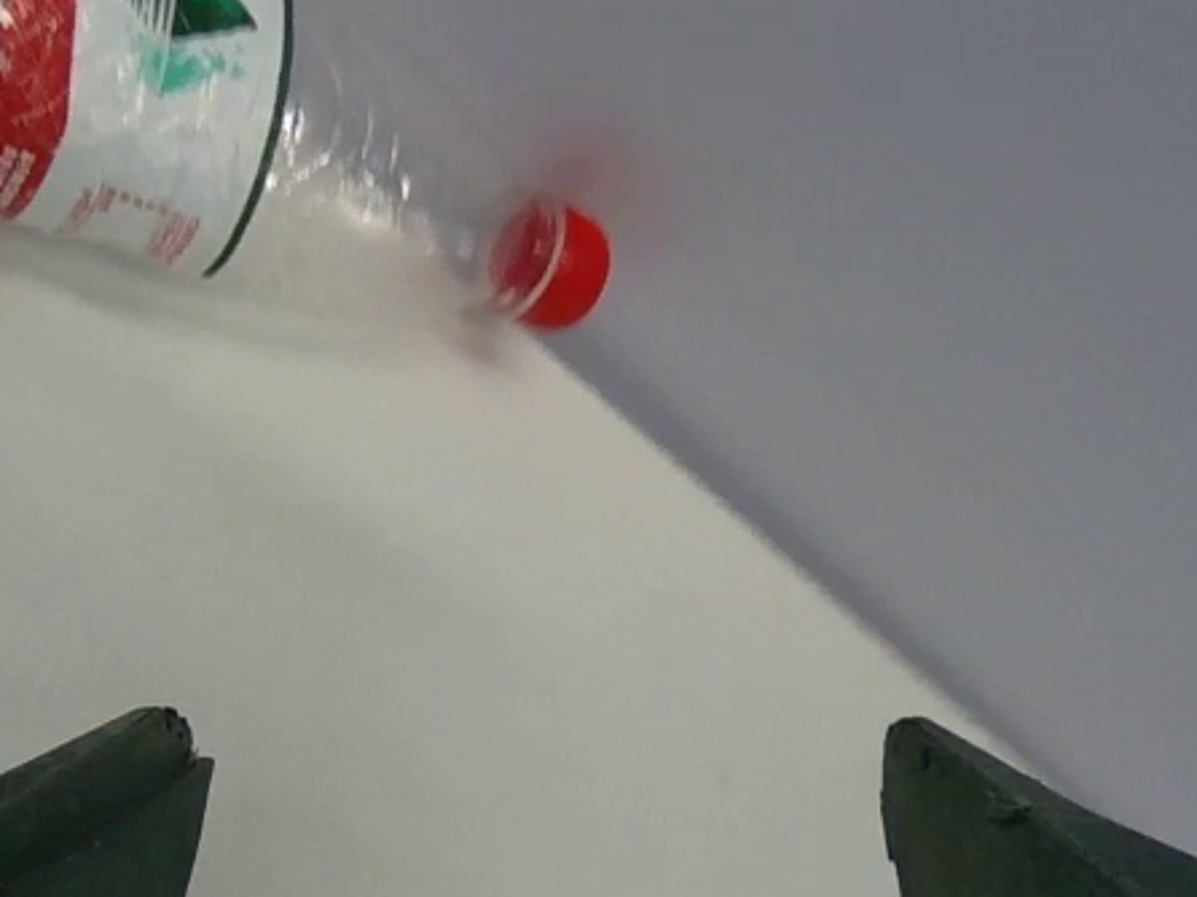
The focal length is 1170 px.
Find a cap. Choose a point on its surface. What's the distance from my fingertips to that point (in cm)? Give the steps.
Where the fingertips would meet: pixel (533, 734), depth ≈ 14.9 cm
Cap: pixel (551, 253), depth ≈ 28.7 cm
Forward = object depth - fingertip depth = 28.7 - 14.9 = 13.8 cm
Right of the fingertips ≈ 0.0 cm
Down from the fingertips ≈ -10.3 cm
Straight-line distance = sqrt(forward^2 + right^2 + down^2) = sqrt(13.8^2 + 0.0^2 + (-10.3)^2) = 17.2 cm
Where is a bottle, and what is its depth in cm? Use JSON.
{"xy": [108, 89], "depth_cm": 19.7}
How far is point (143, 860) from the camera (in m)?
0.129
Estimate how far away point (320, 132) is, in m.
0.234
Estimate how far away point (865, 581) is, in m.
0.420
